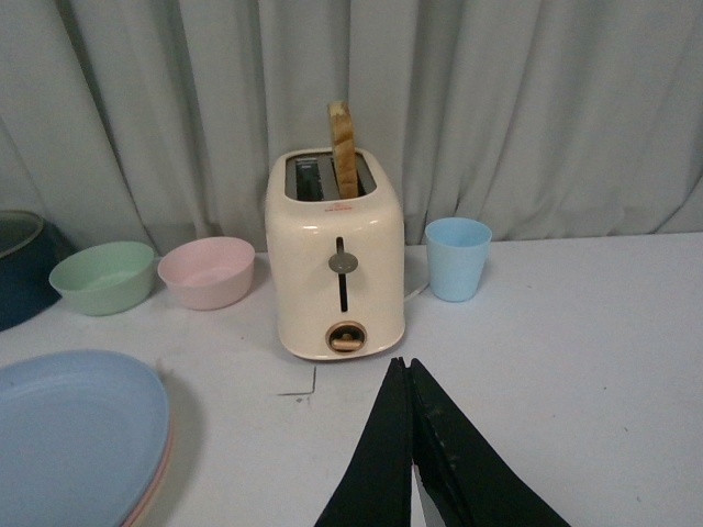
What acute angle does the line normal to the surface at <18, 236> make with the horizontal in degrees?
Roughly 84°.
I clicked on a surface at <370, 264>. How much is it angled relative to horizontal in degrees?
Roughly 85°.
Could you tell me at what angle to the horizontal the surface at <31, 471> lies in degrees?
Roughly 1°.
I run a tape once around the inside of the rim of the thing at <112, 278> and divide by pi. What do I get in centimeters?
Roughly 10.4 centimetres.
